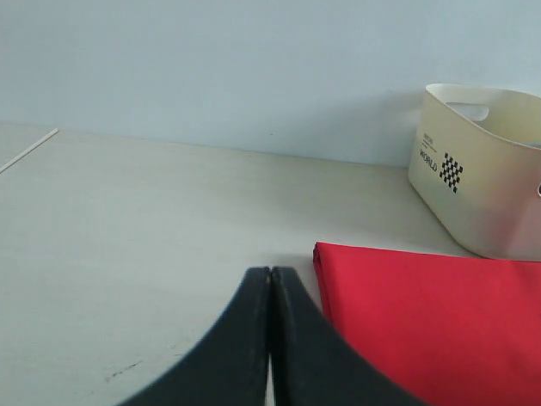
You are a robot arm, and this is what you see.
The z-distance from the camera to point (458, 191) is 50.3 centimetres.
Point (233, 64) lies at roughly 61.2 centimetres from the camera.
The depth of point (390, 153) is 68.0 centimetres.
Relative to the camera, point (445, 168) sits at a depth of 53.2 centimetres.
